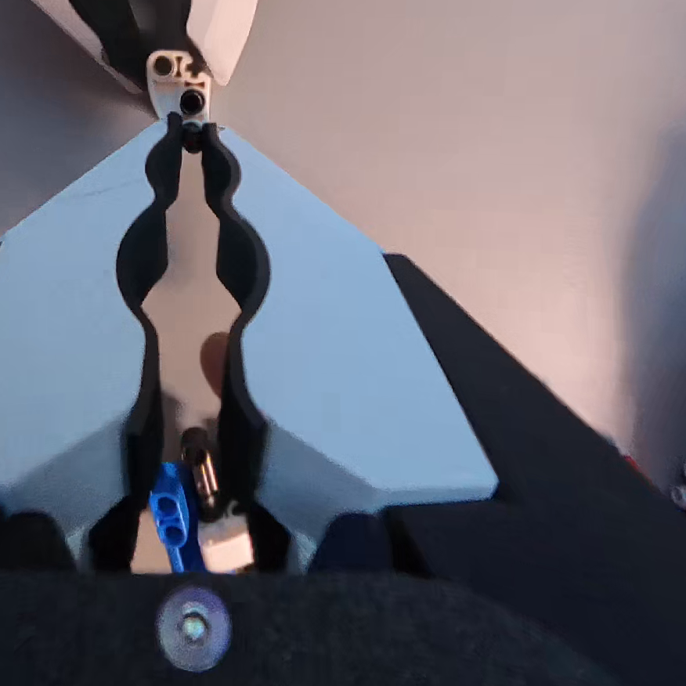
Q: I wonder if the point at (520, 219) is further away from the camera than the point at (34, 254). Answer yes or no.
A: yes
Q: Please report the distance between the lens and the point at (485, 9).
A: 0.148 m
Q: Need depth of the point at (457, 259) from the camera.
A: 0.175 m
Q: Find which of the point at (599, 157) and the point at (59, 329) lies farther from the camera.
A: the point at (599, 157)
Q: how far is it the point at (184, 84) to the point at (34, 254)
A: 0.073 m
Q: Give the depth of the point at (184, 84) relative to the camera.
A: 0.138 m
